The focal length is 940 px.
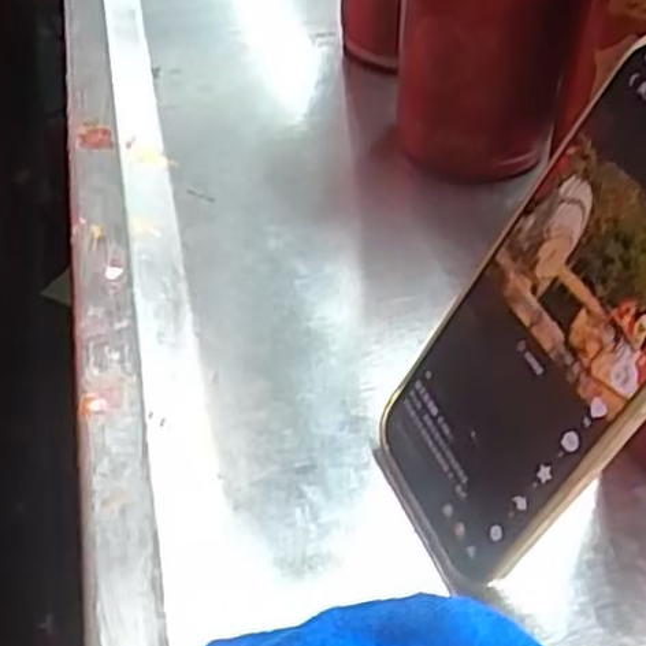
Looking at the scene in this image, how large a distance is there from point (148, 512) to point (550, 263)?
15.0 centimetres

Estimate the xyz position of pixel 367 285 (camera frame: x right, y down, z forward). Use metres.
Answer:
(0.019, -0.016, 0.403)

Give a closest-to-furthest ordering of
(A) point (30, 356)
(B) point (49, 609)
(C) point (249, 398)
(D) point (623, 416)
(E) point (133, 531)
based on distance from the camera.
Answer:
(D) point (623, 416)
(E) point (133, 531)
(C) point (249, 398)
(B) point (49, 609)
(A) point (30, 356)

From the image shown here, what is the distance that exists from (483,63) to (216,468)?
0.740 feet

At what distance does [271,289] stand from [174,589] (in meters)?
0.150

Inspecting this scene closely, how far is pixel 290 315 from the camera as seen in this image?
15.34 inches

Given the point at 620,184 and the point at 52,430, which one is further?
the point at 52,430

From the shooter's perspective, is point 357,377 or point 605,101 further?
point 357,377

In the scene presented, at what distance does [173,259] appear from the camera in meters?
0.412

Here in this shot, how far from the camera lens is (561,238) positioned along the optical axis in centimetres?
27.1

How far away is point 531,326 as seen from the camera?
277mm

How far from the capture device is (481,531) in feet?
0.928

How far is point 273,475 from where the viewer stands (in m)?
0.326

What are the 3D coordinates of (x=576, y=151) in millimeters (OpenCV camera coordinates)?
(73, -49, 270)

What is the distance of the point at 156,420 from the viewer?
1.112ft

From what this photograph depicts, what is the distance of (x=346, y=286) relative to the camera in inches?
15.79

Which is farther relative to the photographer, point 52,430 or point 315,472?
point 52,430

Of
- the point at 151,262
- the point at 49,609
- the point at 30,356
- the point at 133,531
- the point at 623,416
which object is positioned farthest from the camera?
the point at 30,356

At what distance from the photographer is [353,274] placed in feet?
1.335

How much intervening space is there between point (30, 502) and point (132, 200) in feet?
1.438

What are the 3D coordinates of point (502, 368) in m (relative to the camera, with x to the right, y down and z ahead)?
(0.055, 0.014, 0.283)

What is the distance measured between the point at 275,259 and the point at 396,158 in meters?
0.095

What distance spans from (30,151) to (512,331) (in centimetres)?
85.4
